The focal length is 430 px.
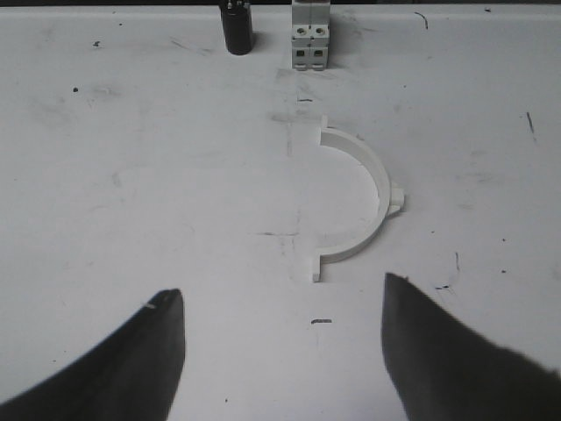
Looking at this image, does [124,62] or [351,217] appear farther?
[124,62]

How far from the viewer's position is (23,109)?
43.7cm

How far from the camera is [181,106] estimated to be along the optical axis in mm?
432

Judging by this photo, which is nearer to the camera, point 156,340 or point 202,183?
point 156,340

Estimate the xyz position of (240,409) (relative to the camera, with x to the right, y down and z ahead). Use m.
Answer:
(-0.026, 0.146, 0.305)

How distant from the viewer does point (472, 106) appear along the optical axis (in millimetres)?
418

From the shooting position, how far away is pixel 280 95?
43.4cm

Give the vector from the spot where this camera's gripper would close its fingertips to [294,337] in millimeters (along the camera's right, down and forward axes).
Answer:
(9, 71, 209)

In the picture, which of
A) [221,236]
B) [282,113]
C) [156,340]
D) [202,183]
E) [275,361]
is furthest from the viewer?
[282,113]

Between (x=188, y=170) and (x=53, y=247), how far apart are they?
130 millimetres

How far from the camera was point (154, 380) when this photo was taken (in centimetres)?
9.2

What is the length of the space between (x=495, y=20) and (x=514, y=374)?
1.627 ft

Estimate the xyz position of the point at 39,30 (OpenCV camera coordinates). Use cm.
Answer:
(-26.8, -19.1, 48.9)

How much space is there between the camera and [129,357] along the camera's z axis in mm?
81

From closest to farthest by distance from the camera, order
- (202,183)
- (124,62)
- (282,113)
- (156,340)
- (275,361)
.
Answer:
1. (156,340)
2. (275,361)
3. (202,183)
4. (282,113)
5. (124,62)

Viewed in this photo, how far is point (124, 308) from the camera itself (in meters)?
0.34

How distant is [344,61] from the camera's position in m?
0.45

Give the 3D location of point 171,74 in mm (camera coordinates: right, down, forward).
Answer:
(-111, -132, 452)

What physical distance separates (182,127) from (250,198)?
0.10m

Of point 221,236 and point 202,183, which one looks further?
point 202,183

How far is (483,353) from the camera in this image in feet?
0.26

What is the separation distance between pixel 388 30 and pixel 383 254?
258mm

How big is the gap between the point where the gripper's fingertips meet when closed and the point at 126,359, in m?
0.05

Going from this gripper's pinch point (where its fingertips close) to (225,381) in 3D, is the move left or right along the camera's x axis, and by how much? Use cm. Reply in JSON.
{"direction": "left", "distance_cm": 4.1}

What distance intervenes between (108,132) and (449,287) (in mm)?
336

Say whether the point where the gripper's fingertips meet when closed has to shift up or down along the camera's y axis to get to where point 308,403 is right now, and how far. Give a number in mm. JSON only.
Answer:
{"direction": "down", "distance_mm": 111}

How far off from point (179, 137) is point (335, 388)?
0.850ft
